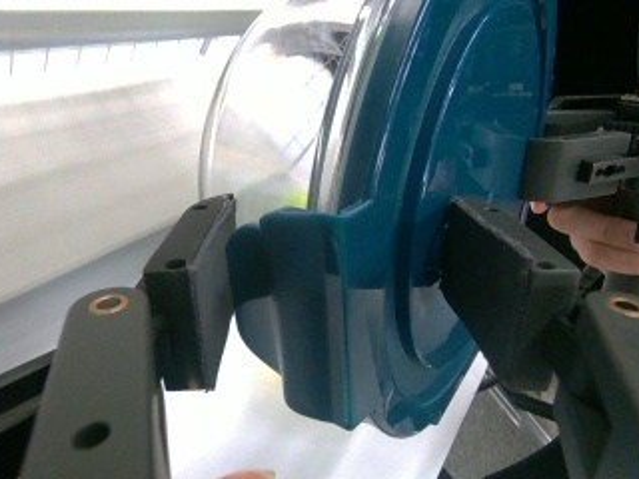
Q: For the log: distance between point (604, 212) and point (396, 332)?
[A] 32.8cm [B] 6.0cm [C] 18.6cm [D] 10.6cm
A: C
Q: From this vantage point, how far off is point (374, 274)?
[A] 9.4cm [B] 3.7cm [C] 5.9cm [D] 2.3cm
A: A
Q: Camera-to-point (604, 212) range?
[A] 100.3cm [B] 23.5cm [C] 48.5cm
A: B
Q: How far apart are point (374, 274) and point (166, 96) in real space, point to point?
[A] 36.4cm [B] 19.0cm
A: A
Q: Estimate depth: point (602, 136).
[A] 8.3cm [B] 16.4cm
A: B
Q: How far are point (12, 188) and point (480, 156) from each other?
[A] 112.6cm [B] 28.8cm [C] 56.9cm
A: B
